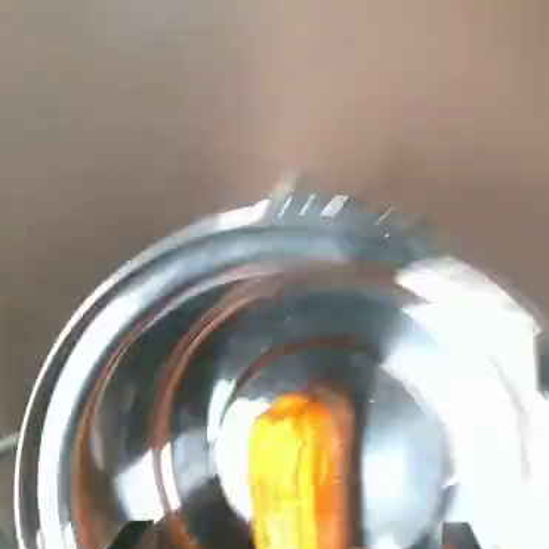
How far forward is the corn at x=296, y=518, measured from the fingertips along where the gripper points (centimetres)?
~11.1 cm.
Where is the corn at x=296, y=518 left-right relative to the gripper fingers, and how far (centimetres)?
Left 0.9 cm.
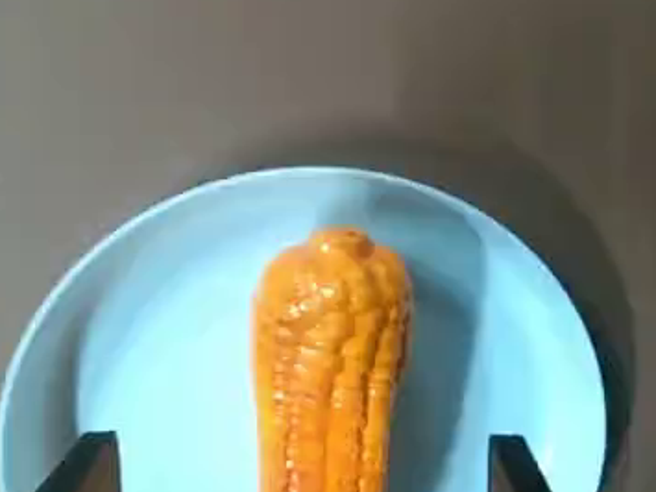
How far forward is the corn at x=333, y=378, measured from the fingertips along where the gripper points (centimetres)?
~3.5 cm.
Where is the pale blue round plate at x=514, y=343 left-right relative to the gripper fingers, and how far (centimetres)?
Right 6.1 cm.
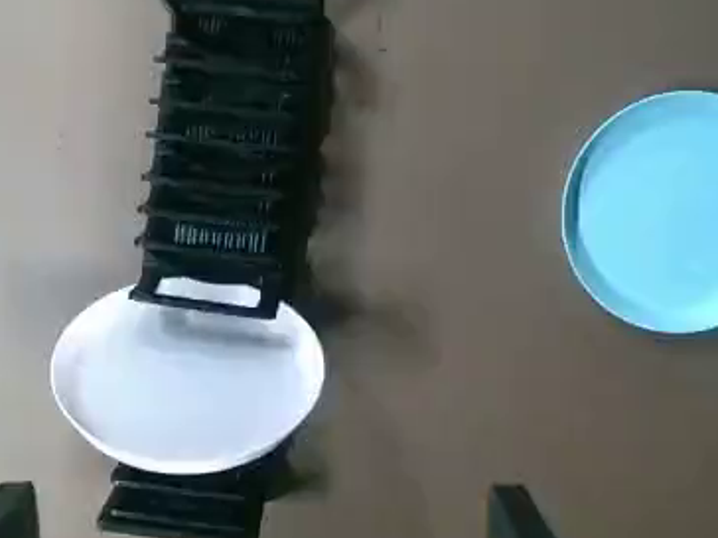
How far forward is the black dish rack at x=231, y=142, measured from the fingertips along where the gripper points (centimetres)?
~41.8 cm.
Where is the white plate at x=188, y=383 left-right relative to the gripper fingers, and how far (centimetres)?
Left 7.9 cm.
